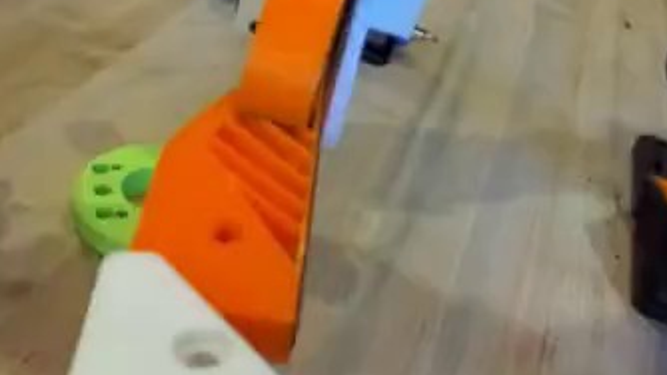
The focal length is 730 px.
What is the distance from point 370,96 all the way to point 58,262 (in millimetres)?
278

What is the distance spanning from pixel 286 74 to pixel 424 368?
0.229 m

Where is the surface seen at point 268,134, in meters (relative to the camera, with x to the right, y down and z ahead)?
(-0.015, -0.013, 0.171)

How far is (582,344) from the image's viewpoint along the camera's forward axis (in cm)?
39.6

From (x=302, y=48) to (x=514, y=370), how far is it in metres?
0.256

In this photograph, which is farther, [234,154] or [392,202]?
[392,202]

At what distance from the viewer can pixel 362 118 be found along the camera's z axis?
20.94 inches

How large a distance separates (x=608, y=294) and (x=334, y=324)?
0.557 feet

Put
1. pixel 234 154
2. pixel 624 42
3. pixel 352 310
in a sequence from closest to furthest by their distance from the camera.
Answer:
1. pixel 234 154
2. pixel 352 310
3. pixel 624 42

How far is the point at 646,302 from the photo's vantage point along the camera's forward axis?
42.2cm

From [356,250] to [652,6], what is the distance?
0.585m

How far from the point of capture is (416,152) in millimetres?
510

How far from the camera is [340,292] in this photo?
389mm

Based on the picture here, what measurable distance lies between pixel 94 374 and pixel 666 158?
498 millimetres

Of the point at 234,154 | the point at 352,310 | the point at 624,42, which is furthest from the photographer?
the point at 624,42

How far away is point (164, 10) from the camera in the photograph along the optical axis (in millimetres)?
608

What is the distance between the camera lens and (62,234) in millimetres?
383

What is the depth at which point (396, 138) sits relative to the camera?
1.701ft

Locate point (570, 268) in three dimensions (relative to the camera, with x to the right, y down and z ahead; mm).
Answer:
(141, 48, 444)

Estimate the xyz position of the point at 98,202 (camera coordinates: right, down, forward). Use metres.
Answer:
(-0.124, 0.008, 0.380)

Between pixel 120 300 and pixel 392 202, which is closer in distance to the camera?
pixel 120 300

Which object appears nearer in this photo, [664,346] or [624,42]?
[664,346]

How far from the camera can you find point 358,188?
466 millimetres
